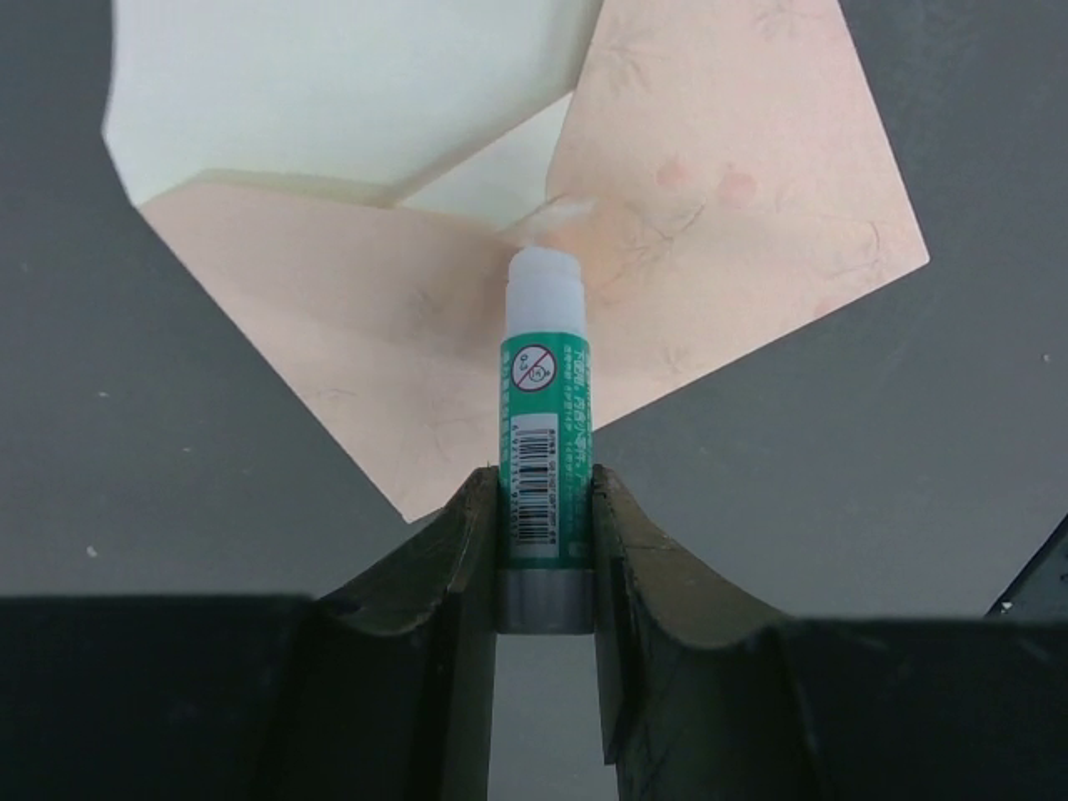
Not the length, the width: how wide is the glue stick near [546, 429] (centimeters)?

1.8 cm

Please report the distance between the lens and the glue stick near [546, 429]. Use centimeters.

12.8 cm

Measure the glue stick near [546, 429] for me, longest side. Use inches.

3.1 in

